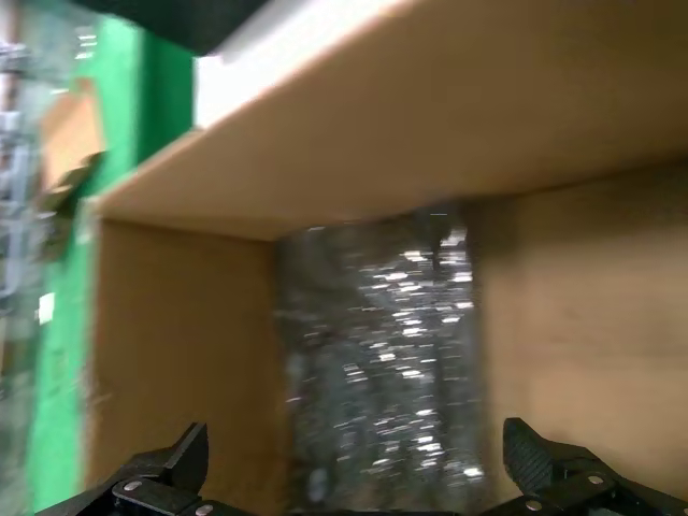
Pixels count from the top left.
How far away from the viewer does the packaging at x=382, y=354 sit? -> 267 mm
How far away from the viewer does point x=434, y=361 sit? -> 251 mm
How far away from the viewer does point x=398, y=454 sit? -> 253 mm
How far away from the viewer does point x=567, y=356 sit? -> 205 mm
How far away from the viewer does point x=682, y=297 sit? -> 177 mm
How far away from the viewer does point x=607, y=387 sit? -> 192 mm
